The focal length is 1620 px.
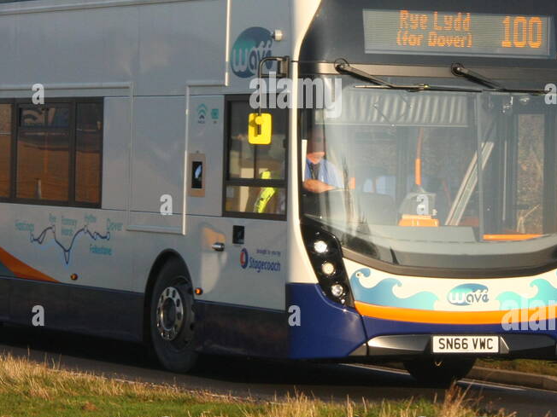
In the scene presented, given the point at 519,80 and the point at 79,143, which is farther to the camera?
the point at 79,143

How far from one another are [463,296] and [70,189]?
518 centimetres

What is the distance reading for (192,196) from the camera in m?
15.1

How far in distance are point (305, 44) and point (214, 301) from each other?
2.68 m

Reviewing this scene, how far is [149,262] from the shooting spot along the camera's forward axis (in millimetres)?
15765

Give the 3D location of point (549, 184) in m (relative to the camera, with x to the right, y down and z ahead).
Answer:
(2.34, -0.21, 14.00)

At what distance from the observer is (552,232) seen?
1399 centimetres

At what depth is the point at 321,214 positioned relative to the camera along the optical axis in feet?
44.0

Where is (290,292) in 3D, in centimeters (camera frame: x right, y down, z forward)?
(10, 70, 1353)

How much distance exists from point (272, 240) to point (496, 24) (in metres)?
2.68

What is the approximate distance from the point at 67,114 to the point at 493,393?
5.50 meters

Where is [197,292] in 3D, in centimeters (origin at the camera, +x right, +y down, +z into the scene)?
(-74, 77, 1494)

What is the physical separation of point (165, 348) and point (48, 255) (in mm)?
2442

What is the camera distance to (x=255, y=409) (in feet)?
38.4

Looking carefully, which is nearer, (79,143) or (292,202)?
(292,202)

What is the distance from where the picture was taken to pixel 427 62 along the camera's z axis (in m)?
13.6

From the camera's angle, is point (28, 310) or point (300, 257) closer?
point (300, 257)

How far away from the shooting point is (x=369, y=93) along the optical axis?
13.5 m

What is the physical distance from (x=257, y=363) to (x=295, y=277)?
12.1 feet

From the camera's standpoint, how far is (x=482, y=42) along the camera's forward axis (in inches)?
543

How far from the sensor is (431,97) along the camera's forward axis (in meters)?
13.6
